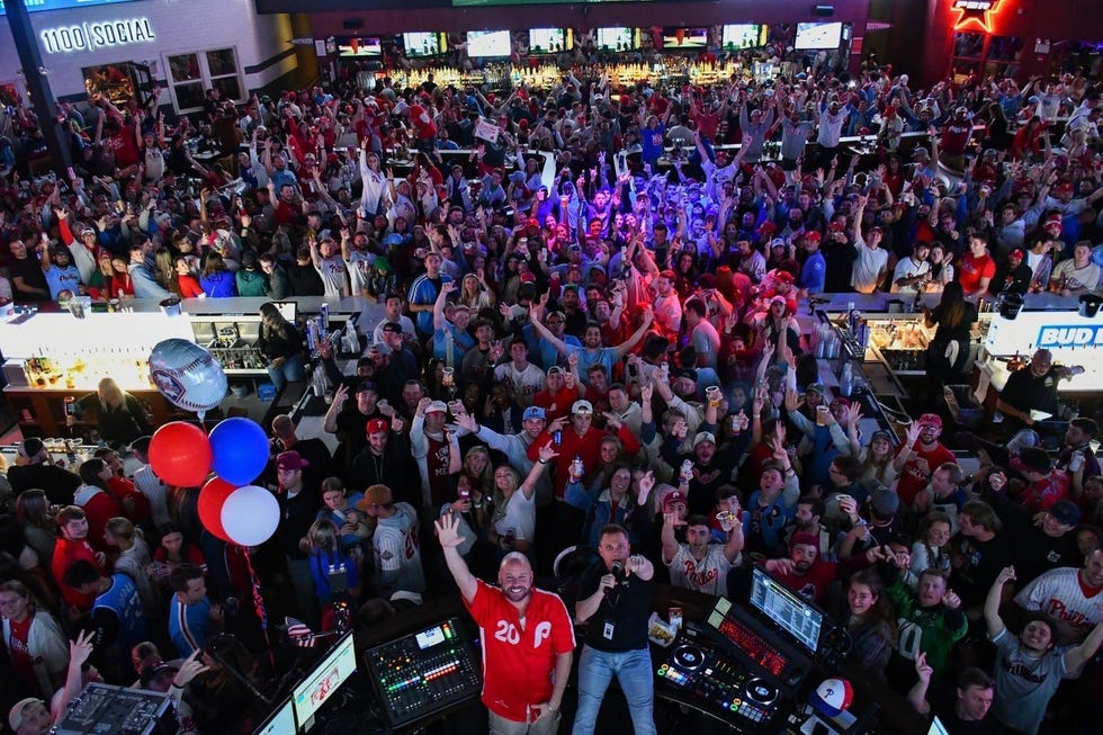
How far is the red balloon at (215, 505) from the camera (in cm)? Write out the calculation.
Opposite edges: (218, 477), (212, 536)
True span ~ 30.5 cm
Apparent span = sqrt((218 - 212)**2 + (536 - 477)**2) = 59 px
Focal length ~ 800 px
Distance from the camera = focal length * true span / apparent span = 800 * 30.5 / 59 = 413.6 cm
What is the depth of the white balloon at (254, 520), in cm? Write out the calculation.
Opposite edges: (249, 485), (249, 547)
True span ~ 31.1 cm
Apparent span = 547 - 485 = 62 px
Distance from the camera = focal length * true span / apparent span = 800 * 31.1 / 62 = 401.3 cm
